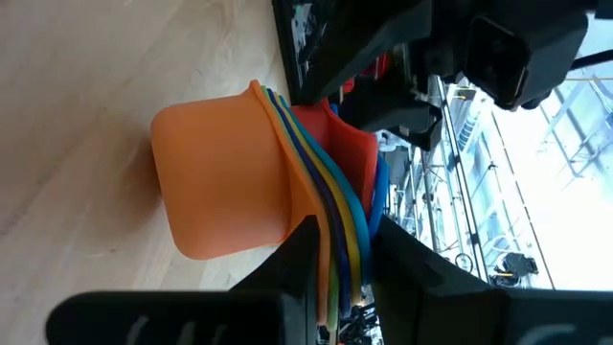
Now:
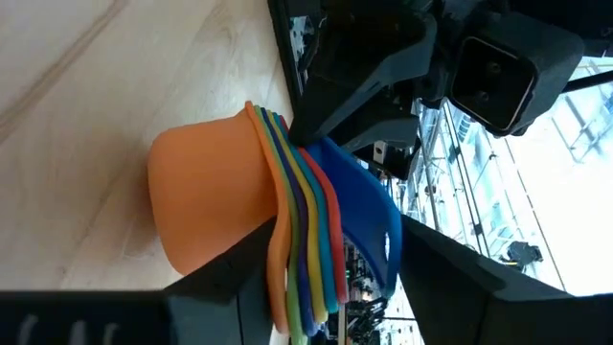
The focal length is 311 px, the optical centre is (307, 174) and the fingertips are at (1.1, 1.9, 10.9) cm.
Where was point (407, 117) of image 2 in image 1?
[420, 106]
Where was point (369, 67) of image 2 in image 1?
[372, 29]
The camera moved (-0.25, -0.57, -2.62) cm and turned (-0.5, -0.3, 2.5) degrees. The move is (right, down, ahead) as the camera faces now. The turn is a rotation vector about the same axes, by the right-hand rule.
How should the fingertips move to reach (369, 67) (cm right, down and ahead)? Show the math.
In image 1: (372, 29)
Lens distortion: small
Corrected for the turn = (372, 29) rotated by (0.5, 0.3, -2.5) degrees = (367, 23)
Shift in y = 23 - 67 = -44 px
Pixels from centre = 23 - 174 = -151 px
Depth = (focal length * move down - pixels from centre * move ahead) / shift = (311 * (-0.57) - (-151) * (-2.62)) / (-44) = (-177.27 - 395.62) / (-44) = -572.89 / (-44) = 13.0 cm
Right of the camera = (x - centre x) * depth / focal length = (369 - 307) * 13.0 / 311 = 2.6 cm
Down from the camera = (y - centre y) * depth / focal length = (67 - 174) * 13.0 / 311 = -4.5 cm
From the fingertips = (right, down, depth) - fingertips = (2.6, -4.5, 13.0) - (1.1, 1.9, 10.9) = (1.5, -6.4, 2.1) cm
Would closing now pinch that exact spot? no
